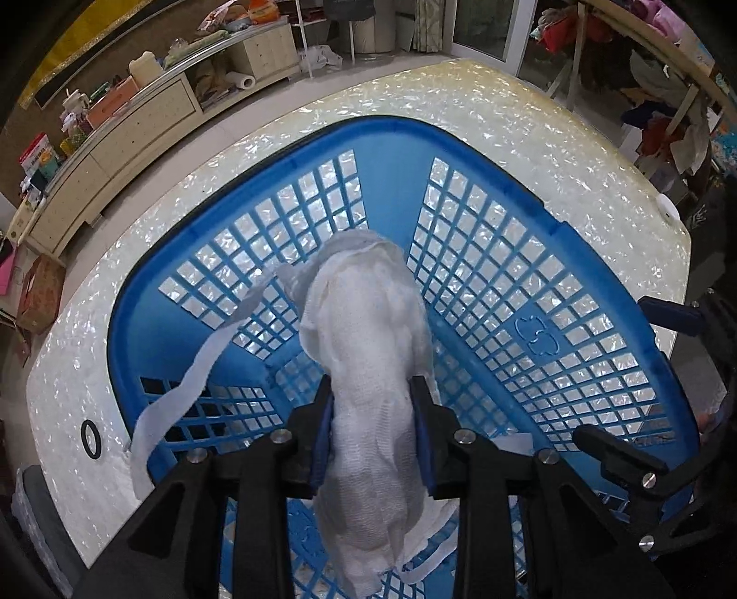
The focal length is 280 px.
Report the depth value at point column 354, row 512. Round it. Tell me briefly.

Around 7 cm.

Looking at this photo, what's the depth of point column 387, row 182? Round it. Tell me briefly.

Close to 14 cm.

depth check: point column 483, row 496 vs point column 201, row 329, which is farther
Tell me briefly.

Point column 201, row 329 lies farther out.

